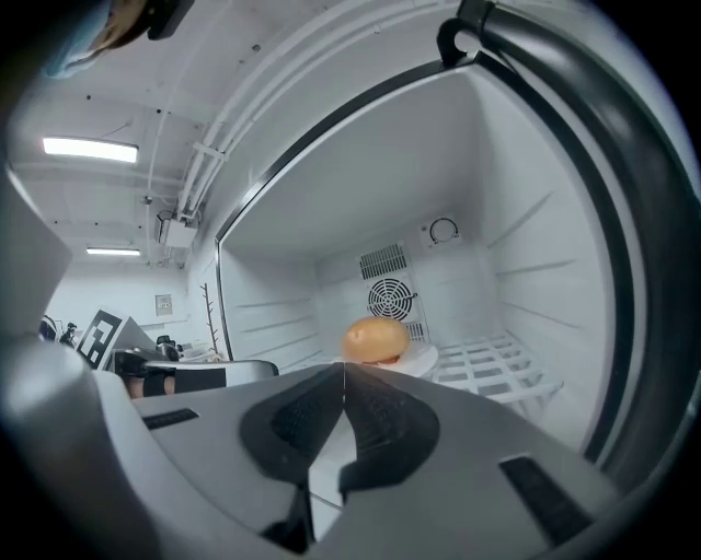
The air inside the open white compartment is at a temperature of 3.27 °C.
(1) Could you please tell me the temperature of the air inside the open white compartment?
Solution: The air inside the compartment is at 3.27 °C.
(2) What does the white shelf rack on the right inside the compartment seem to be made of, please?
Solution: White plastic or coated wire
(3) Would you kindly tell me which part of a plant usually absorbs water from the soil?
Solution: The roots usually absorb water from the soil.
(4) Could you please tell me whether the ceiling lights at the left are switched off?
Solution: No, the ceiling lights are switched on.
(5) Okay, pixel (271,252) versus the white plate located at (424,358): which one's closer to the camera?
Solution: white plate located at (424,358)
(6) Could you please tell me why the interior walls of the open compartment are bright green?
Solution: They are actually white.
